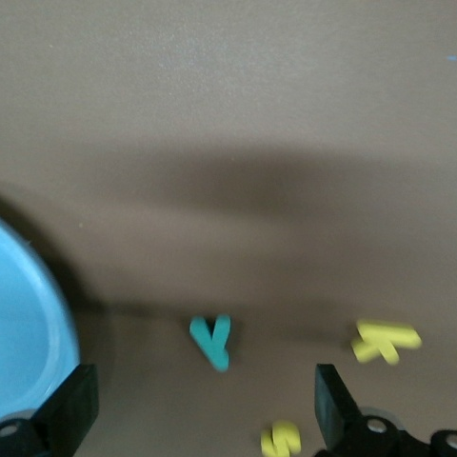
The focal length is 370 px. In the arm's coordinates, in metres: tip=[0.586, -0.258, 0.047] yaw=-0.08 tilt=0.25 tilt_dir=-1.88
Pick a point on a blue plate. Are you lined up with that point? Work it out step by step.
Blue plate: at (0, 340)
Where the gripper would land: (217, 308)
Gap right in the image ≈ -0.133 m
Gap up in the image ≈ -0.021 m
Image right, in the arm's axes = (cos(yaw), sin(yaw)) = (cos(-0.08), sin(-0.08)) = (0.997, -0.080)
Image up, in the arm's axes = (-sin(yaw), cos(yaw)) = (0.080, 0.997)
Move = gap right × image right + gap up × image up = -0.133 × (0.997, -0.080) + (-0.021) × (0.080, 0.997) = (-0.134, -0.010) m
Target = tip + move = (0.586, -0.258) + (-0.134, -0.010) = (0.452, -0.268) m
Length of the move = √((-0.134)² + (-0.010)²) = 0.134 m
Lined up (within 0.02 m)? 0.134 ≥ 0.02, so no
